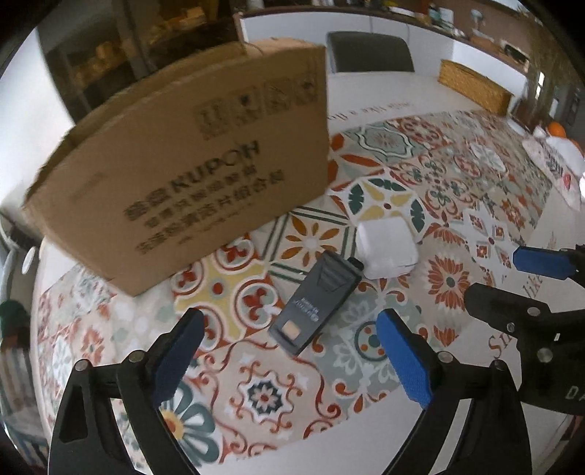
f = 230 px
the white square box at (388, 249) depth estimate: 15.7 cm.
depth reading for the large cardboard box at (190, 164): 12.4 cm.
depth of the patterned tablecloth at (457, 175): 22.8 cm.
